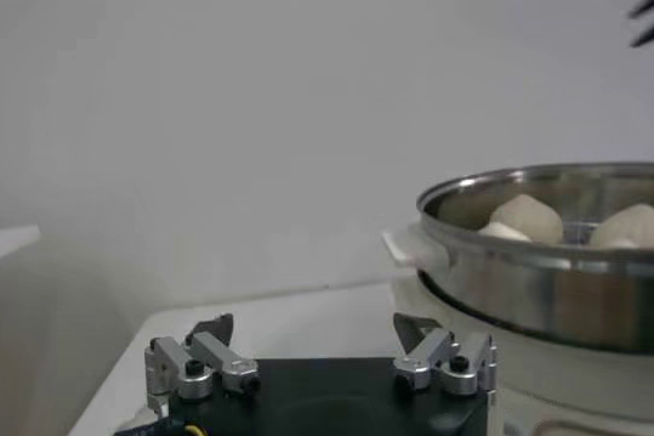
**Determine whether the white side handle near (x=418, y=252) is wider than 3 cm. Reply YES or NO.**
YES

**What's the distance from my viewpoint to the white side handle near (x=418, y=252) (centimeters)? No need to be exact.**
35

